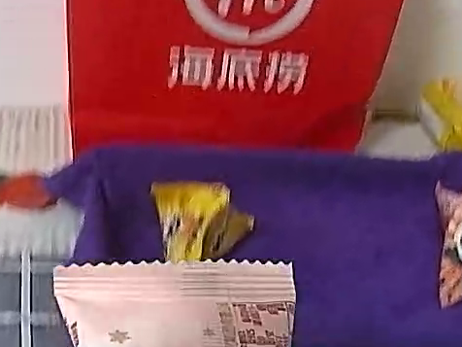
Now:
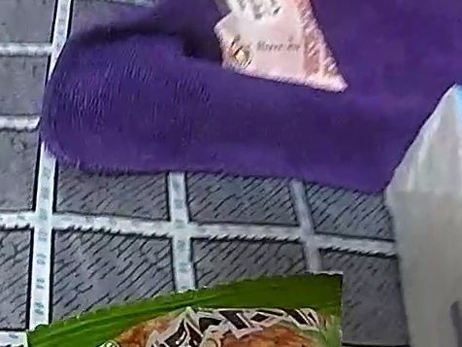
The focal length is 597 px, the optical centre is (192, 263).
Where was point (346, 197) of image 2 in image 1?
out of view
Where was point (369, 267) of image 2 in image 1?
out of view
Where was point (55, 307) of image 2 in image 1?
out of view
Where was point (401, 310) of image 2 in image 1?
out of view
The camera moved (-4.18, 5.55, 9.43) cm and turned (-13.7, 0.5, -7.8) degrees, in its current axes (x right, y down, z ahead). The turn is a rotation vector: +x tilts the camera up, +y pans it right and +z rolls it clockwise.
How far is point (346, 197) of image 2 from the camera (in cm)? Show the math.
Match in image 1: out of view, so can't triangulate
Depth by eye: about 20.5 cm
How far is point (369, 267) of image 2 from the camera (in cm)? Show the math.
Match in image 1: out of view, so can't triangulate
Depth by eye: about 19.2 cm
